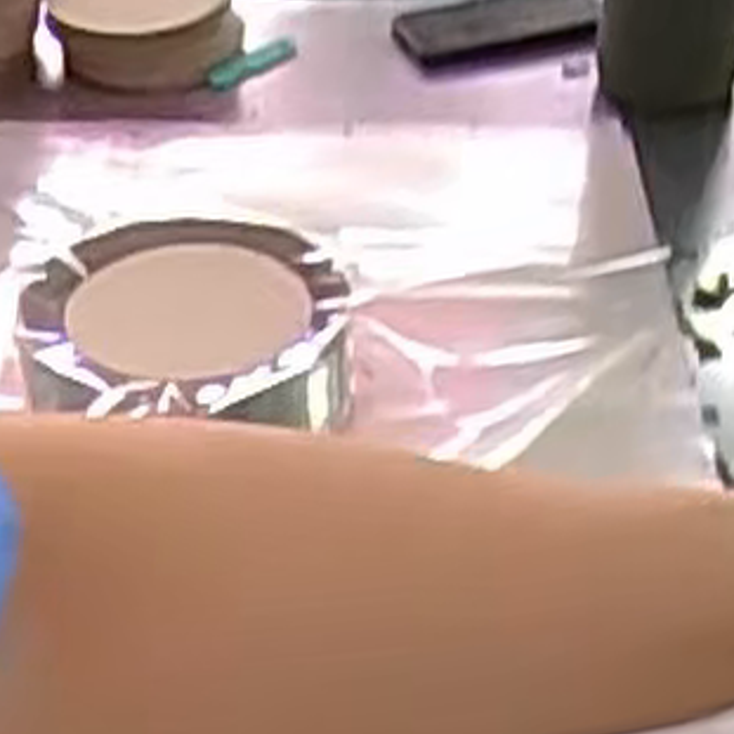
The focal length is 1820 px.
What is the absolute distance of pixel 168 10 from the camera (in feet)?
5.154

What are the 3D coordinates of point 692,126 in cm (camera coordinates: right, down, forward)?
(25.5, -18.8, 147.3)

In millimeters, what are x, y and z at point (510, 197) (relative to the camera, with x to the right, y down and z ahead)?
(110, -130, 1426)

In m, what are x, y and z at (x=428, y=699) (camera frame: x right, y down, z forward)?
(0.013, 0.072, 0.395)

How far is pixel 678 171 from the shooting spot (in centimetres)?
149.8

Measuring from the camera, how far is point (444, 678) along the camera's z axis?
1.292 feet

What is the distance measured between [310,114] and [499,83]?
16.1 centimetres

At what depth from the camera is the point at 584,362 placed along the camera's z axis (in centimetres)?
119.2

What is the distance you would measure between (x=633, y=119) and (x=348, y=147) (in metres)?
0.238

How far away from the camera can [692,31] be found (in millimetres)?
1431

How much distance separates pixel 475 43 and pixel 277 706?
1.219 metres

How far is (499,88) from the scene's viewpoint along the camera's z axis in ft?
4.993

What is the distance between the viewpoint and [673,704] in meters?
0.432

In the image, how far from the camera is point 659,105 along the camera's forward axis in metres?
1.467

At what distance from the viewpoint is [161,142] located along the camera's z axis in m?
1.300

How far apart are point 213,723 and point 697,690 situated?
0.406 ft
